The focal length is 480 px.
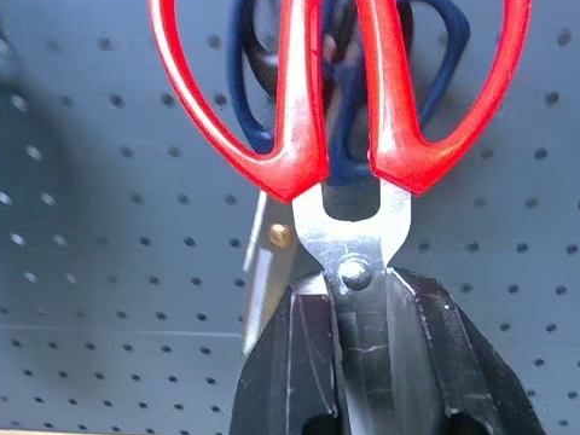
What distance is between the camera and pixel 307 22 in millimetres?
96

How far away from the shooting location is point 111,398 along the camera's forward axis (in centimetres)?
31.6

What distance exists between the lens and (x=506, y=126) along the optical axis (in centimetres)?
20.4

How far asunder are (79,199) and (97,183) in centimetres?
1.6

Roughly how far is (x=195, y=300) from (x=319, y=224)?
0.625 feet

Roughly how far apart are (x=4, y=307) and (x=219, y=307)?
140mm

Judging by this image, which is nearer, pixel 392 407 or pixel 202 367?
pixel 392 407

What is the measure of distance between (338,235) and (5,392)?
33.5cm

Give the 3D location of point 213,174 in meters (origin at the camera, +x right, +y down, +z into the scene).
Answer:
(-0.037, -0.020, 0.233)

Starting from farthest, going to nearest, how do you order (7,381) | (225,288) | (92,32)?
(7,381)
(225,288)
(92,32)

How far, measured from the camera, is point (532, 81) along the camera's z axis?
19.5 cm

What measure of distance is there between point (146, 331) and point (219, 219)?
0.094 meters

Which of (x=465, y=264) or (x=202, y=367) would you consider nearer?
(x=465, y=264)

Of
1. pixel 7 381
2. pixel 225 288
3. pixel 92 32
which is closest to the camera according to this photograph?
pixel 92 32

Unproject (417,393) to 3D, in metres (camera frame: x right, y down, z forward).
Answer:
(0.021, 0.028, 0.074)

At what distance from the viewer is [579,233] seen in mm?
222

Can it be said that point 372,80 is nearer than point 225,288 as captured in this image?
Yes

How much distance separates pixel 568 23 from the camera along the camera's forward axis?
0.184 m

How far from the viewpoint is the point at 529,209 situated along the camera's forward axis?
0.723 feet

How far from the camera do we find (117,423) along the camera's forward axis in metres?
0.322

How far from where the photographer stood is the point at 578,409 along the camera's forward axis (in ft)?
0.895

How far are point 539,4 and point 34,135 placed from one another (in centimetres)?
23.2

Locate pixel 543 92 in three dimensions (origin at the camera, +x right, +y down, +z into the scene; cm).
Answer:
(10.6, -5.3, 19.6)
